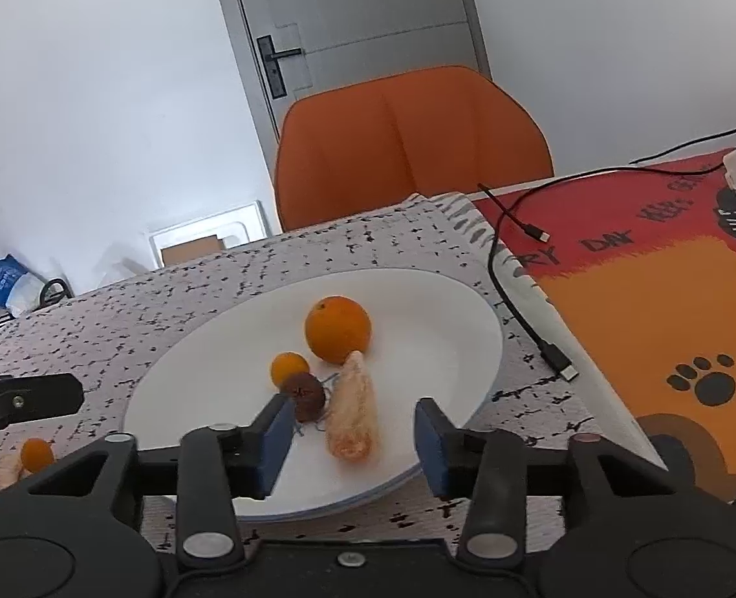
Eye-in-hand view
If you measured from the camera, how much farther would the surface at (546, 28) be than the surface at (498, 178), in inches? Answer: About 11.9 inches
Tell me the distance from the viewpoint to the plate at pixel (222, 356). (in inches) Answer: About 11.8 inches
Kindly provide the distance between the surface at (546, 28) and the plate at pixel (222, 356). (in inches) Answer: About 48.7 inches
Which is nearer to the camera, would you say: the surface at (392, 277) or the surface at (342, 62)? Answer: The surface at (392, 277)
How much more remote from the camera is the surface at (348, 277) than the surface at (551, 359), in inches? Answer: About 3.2 inches
